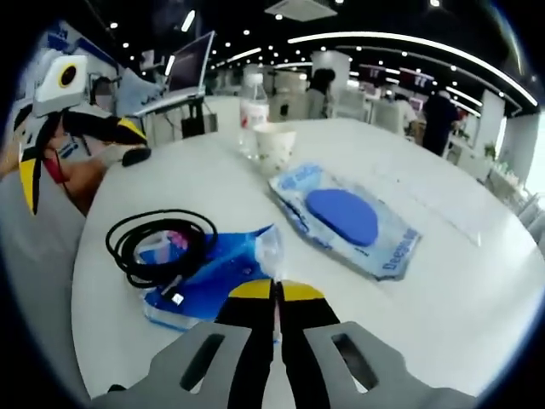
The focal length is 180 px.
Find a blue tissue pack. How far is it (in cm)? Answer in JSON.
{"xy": [329, 209], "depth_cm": 22.1}
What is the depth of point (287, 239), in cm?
19.5
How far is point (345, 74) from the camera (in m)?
3.611
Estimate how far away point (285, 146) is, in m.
0.279
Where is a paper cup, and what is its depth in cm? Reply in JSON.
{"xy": [275, 138], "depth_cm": 26.4}
